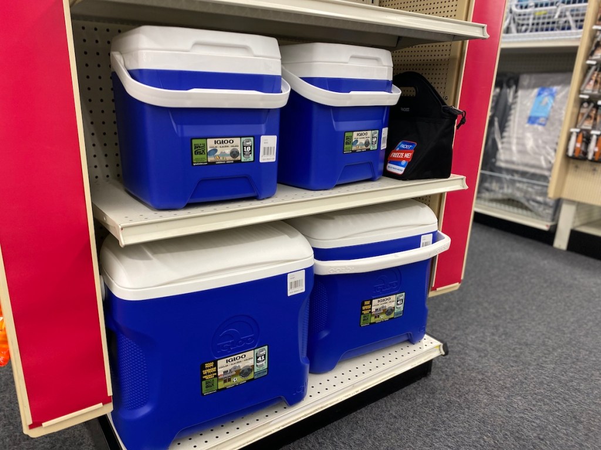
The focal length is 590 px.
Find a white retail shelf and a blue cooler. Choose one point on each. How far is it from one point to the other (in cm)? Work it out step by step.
White retail shelf: at (247, 211), depth ≈ 127.9 cm
Blue cooler: at (197, 115), depth ≈ 120.9 cm
Gap across the image ≈ 21.8 cm
Depth gap = 127.9 − 120.9 = 7.0 cm
Total distance = √(gap across the image² + depth gap²) = √(21.8² + 7.0²) = 22.9 cm
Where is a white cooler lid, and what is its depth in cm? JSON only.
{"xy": [202, 259], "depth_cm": 127.8}
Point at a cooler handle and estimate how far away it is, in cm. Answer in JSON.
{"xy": [197, 94], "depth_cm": 117.5}
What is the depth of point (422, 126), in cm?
166.2
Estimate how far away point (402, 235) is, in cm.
162.8
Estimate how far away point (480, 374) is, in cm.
188.9
